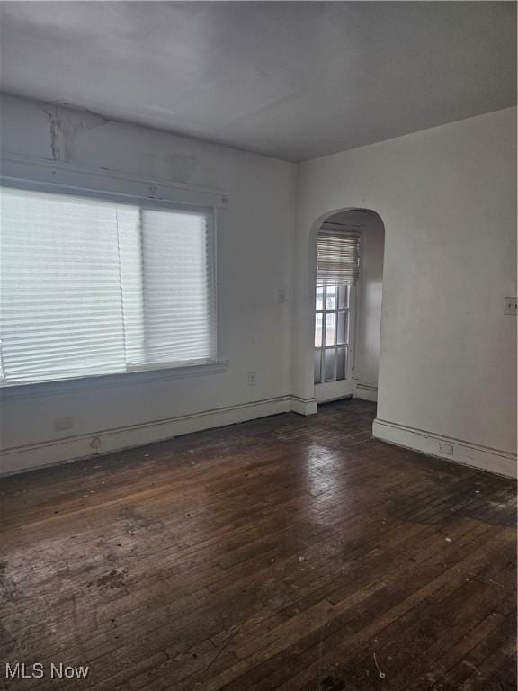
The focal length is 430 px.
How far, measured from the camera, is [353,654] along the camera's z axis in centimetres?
168

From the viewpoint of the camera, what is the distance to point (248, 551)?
90.7 inches

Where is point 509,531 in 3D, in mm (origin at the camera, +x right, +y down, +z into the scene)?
(1464, 1085, 2496)

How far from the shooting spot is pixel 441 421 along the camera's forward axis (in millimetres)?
3498

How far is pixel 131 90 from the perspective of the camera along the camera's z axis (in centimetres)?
274

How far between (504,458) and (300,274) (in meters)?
2.54

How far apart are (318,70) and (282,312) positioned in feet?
8.30

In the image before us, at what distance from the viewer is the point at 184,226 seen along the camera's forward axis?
3822mm

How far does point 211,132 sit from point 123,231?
1.10m

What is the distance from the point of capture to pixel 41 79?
2617 mm

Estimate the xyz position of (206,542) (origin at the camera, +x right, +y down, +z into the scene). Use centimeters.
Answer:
(-29, 110, 239)

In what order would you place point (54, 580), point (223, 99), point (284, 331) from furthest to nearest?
1. point (284, 331)
2. point (223, 99)
3. point (54, 580)

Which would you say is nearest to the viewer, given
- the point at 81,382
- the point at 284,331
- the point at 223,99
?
the point at 223,99

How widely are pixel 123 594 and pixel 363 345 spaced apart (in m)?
4.05

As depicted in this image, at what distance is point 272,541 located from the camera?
2.40 m

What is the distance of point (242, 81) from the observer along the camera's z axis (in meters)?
2.56

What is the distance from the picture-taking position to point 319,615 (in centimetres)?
187

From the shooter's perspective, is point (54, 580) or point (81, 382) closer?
point (54, 580)

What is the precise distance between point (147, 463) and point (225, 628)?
5.93 feet

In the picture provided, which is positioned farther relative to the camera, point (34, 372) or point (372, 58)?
point (34, 372)

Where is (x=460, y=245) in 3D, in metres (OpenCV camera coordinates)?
(1.55, -0.77, 3.28)

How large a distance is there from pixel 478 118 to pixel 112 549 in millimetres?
3718

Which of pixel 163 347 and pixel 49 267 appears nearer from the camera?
pixel 49 267
